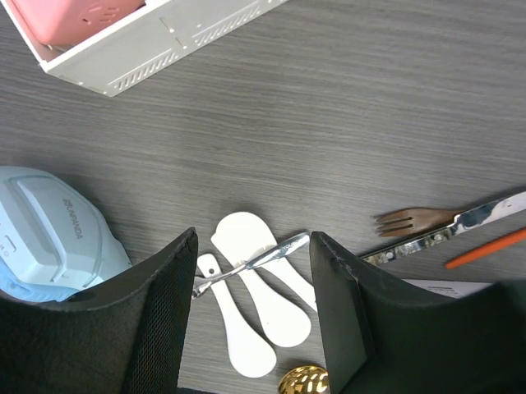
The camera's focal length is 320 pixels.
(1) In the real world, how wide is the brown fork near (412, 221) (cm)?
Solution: That'd be about 2.3cm.
